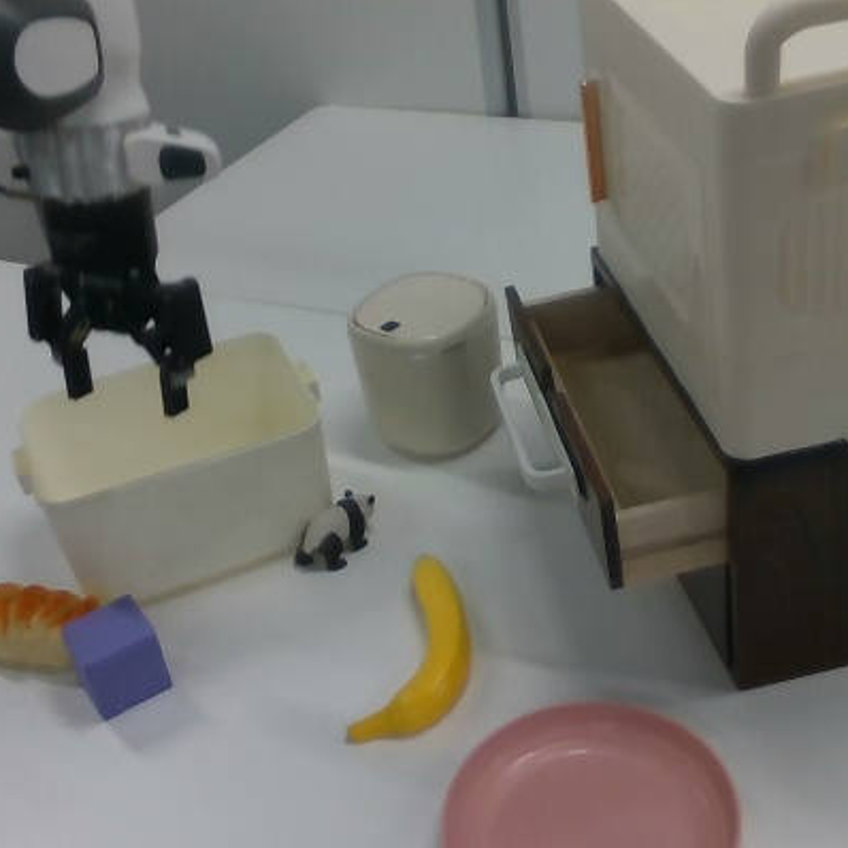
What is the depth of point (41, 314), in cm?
97.3
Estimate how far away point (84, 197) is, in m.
0.89
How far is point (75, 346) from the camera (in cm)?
98.7
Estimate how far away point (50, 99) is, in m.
0.79
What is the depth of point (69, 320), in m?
0.95
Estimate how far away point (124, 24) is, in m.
0.86
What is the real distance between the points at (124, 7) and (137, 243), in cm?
16.0
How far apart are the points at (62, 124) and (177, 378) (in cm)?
19.4
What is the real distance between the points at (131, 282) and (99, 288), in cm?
3.2
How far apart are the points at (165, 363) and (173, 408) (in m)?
0.04
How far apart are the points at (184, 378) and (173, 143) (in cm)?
17.1
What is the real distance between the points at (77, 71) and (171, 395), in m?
0.25
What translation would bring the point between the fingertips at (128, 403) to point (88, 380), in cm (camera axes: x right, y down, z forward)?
-3.7, -1.8, 2.0
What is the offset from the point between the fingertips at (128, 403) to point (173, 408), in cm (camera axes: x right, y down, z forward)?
4.1, 0.3, -2.9
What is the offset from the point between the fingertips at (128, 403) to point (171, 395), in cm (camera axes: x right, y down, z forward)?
4.0, -0.6, -3.4
